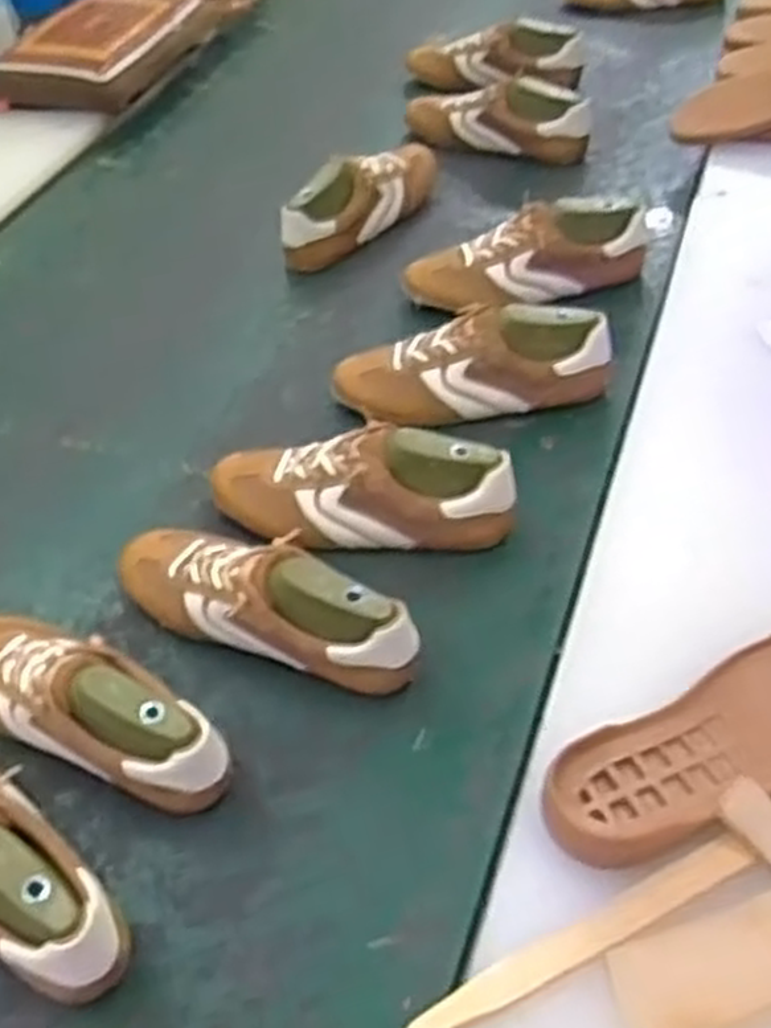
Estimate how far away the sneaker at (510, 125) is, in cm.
141.8
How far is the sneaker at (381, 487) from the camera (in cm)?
88.9
